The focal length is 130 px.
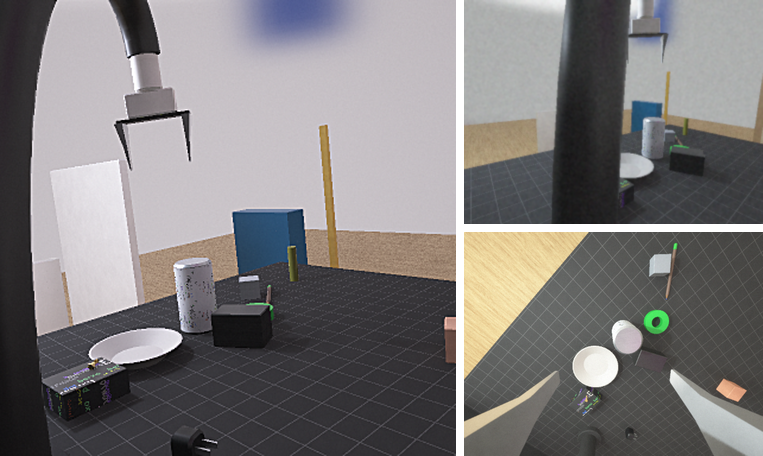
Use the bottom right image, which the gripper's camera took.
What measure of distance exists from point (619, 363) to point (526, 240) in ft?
3.608

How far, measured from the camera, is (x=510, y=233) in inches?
34.96

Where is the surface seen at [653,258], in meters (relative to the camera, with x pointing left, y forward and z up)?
(-0.098, 0.321, 0.208)

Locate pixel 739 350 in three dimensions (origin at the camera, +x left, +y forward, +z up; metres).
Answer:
(-0.415, 0.432, -0.022)

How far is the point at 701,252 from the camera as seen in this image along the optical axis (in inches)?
13.72

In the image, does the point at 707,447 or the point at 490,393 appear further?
the point at 707,447

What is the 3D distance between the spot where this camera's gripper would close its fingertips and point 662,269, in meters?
0.315

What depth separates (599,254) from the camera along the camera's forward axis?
0.343 meters

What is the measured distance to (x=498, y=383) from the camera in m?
0.438

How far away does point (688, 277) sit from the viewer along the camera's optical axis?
36.5 centimetres

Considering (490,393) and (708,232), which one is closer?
(708,232)

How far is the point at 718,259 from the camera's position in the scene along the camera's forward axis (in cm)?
35.4

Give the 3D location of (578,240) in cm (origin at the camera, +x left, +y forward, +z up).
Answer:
(24.2, 91.2, 71.8)

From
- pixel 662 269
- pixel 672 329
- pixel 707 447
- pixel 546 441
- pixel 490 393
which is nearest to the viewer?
pixel 662 269

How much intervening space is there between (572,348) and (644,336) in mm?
228

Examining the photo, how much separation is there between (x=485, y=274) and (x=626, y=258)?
1.171 metres

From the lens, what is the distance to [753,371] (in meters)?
0.456

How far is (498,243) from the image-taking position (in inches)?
35.53

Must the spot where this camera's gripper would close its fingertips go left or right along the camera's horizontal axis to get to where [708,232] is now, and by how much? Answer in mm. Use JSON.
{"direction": "right", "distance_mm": 242}

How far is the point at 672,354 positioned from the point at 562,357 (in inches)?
13.94

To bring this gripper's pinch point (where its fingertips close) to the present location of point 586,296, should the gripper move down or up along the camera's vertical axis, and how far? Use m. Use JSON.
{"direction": "up", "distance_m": 0.165}

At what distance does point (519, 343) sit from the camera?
1.318 feet

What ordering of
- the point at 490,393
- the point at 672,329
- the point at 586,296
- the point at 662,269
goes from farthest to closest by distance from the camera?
1. the point at 490,393
2. the point at 672,329
3. the point at 586,296
4. the point at 662,269

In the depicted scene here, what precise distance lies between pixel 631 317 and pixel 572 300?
6.91 inches

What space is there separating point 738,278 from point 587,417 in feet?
2.147

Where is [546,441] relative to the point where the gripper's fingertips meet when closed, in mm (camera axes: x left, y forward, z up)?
(267, 397, -357)

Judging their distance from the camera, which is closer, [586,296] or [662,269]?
[662,269]
